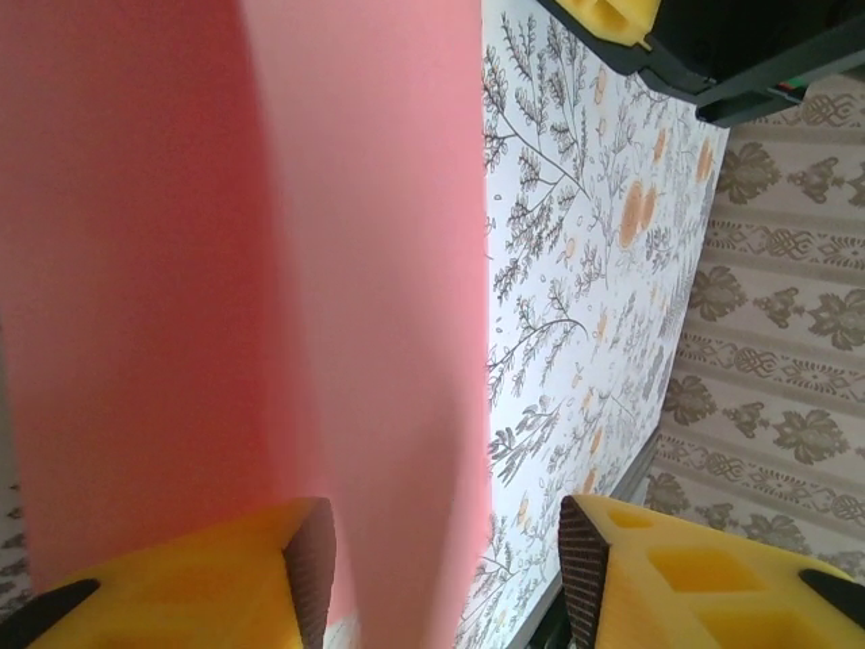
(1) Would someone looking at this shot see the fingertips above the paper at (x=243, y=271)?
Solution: no
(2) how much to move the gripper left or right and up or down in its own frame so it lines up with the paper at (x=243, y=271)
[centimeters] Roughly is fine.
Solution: 4 cm left, 4 cm up
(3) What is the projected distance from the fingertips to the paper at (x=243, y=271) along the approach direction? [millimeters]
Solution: ~19 mm
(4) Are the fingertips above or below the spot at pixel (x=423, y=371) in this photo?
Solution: below
